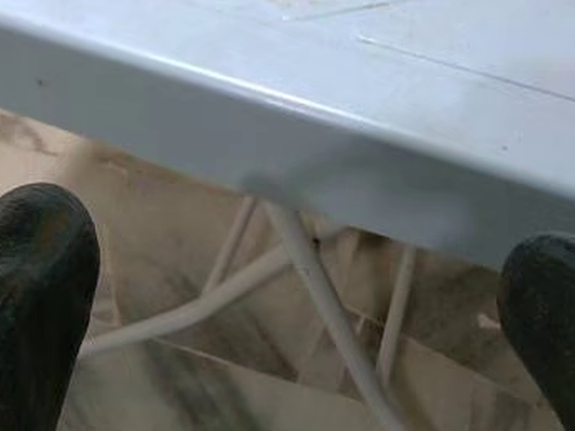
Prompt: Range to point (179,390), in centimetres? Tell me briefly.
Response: The distance between the lens and point (179,390) is 88.6 centimetres.

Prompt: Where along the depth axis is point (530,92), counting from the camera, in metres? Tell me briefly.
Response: Point (530,92) has a depth from the camera of 0.185 metres.

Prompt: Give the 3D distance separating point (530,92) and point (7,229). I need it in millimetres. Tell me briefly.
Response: distance from point (530,92) to point (7,229) is roughly 147 millimetres

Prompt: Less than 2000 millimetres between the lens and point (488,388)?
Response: Yes.

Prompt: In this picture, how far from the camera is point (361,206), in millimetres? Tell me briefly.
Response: The range from the camera to point (361,206) is 183 millimetres.

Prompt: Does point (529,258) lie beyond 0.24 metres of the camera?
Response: No.

